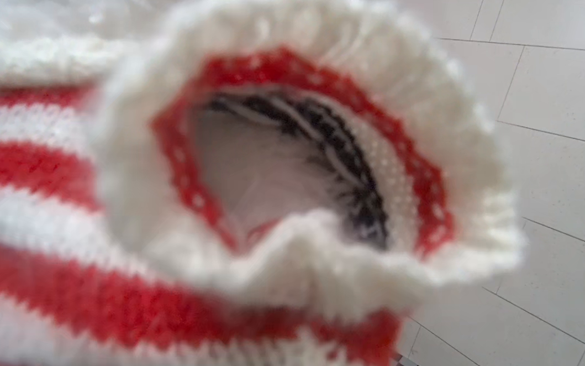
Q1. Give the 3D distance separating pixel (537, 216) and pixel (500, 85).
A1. Approx. 0.221 m

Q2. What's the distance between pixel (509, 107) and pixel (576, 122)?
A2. Approx. 0.103 m

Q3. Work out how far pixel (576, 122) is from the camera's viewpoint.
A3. Approx. 0.564 m

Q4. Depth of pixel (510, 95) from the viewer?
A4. Approx. 0.640 m

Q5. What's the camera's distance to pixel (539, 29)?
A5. Approx. 0.613 m

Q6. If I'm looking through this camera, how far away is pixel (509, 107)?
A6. Approx. 0.639 m

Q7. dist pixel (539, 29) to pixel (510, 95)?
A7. Approx. 0.102 m

